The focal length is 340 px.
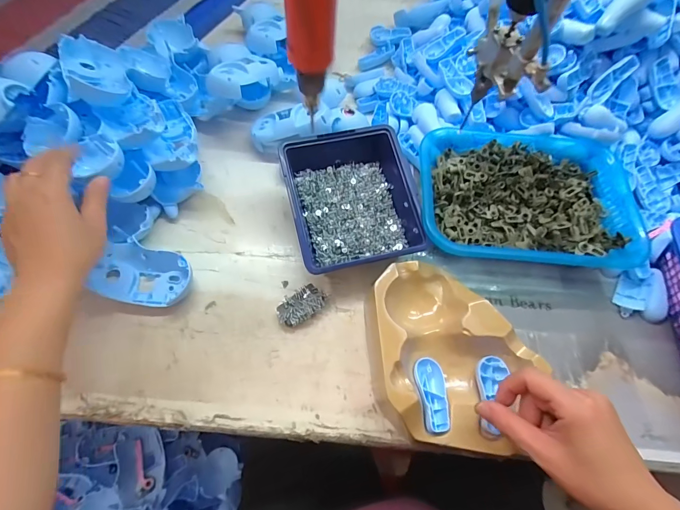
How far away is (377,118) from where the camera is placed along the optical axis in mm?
521

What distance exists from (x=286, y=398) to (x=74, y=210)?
0.267 metres

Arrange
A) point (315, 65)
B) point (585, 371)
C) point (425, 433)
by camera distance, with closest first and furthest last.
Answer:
1. point (315, 65)
2. point (425, 433)
3. point (585, 371)

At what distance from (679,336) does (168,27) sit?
795mm

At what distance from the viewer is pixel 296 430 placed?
13.55 inches

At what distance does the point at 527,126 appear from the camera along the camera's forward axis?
0.474m

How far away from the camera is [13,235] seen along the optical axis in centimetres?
29.2

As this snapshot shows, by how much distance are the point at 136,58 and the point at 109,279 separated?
314 mm

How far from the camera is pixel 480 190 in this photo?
1.431 ft

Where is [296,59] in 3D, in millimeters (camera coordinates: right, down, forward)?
(-31, -138, 244)

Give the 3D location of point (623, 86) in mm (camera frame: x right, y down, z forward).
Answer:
(381, -226, 463)

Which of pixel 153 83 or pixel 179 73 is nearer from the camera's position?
pixel 153 83

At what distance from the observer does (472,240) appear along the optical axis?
415 mm

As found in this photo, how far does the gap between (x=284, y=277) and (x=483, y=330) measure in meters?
0.227

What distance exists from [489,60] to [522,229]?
0.690 feet

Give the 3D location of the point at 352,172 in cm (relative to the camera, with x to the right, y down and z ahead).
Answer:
(1.6, -10.7, 44.6)

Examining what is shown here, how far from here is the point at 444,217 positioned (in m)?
0.423

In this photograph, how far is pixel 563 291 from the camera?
1.373 ft

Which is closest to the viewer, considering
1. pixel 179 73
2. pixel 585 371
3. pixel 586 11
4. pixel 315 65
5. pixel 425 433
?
pixel 315 65

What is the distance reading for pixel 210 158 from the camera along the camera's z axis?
1.611 feet

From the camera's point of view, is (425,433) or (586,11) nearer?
(425,433)

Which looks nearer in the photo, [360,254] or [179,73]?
[360,254]

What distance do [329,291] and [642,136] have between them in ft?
1.627
